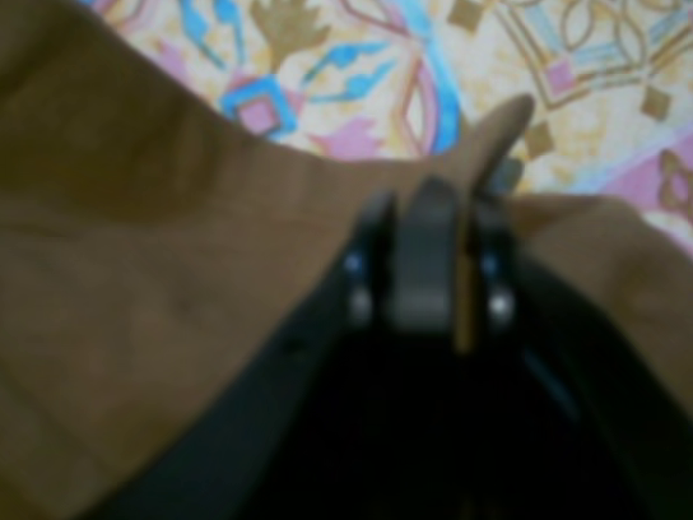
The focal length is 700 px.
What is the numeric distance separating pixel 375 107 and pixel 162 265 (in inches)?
2.27

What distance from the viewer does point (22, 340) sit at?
0.458 feet

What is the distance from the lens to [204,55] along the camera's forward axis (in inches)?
6.08

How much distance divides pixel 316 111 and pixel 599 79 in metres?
0.071

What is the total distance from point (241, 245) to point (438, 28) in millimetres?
69

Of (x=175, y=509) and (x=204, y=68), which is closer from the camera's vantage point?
(x=175, y=509)

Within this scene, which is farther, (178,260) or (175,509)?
(178,260)

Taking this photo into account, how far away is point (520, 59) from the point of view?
16.6 centimetres

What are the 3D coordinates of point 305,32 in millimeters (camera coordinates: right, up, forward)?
(-8, 50, 159)

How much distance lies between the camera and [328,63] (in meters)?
0.159

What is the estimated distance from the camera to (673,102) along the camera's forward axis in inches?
6.75

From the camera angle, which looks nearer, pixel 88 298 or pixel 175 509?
pixel 175 509

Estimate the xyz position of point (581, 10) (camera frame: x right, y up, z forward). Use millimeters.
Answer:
(59, 62, 170)

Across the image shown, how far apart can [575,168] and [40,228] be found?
0.384 feet

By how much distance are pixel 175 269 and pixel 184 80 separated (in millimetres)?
39

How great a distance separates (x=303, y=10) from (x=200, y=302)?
0.225ft

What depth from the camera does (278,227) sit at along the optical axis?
143mm

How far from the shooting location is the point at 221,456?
0.068m

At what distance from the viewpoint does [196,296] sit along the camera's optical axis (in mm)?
141

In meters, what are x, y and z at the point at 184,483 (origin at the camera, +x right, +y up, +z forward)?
(-0.014, -0.020, 0.065)

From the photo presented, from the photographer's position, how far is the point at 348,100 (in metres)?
0.159
